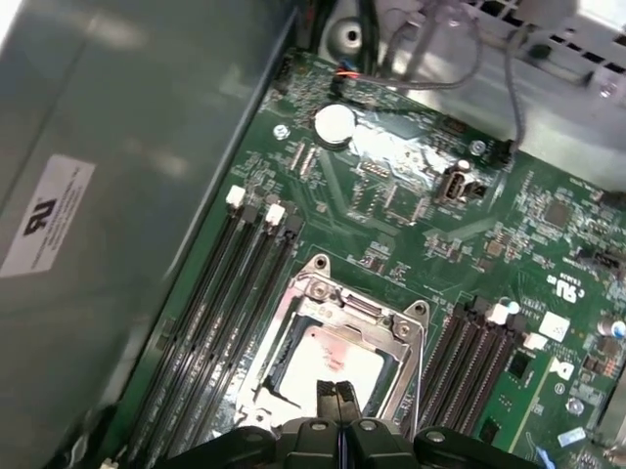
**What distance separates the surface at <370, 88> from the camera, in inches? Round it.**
8 inches

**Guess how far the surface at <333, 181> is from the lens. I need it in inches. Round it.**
8 inches

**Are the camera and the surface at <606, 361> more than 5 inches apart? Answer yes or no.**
yes

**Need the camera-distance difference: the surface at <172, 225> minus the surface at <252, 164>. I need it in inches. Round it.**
-1 inch

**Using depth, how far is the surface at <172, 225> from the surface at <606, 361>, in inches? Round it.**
9 inches

